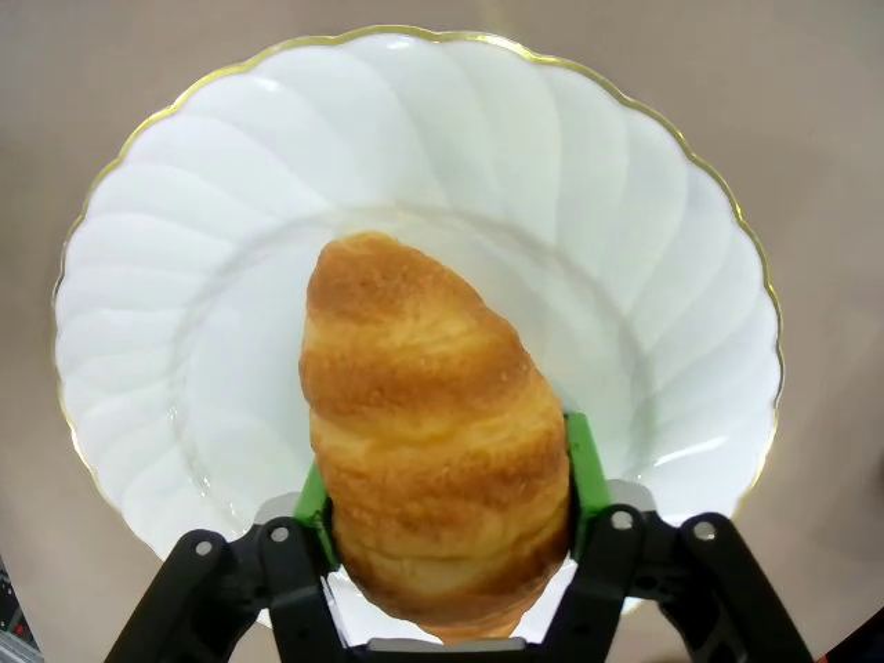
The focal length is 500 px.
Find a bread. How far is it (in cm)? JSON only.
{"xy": [428, 442], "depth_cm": 9.4}
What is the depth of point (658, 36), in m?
0.091
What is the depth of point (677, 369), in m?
0.117
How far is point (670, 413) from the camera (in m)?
0.123
